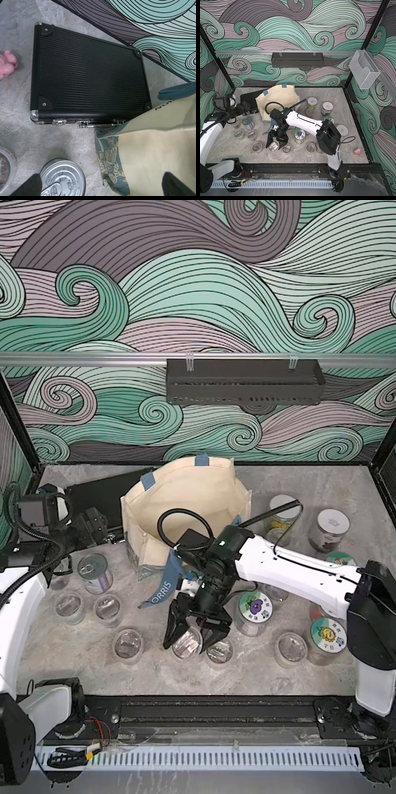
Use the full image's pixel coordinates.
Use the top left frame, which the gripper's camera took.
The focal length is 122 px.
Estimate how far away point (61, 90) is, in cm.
24.1
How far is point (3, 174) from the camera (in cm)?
17.3
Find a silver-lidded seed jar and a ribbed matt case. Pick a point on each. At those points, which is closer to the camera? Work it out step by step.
Silver-lidded seed jar: at (65, 183), depth ≈ 18.8 cm
Ribbed matt case: at (90, 77), depth ≈ 27.7 cm
Depths: 18.8 < 27.7
Closer: silver-lidded seed jar
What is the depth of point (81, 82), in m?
0.27
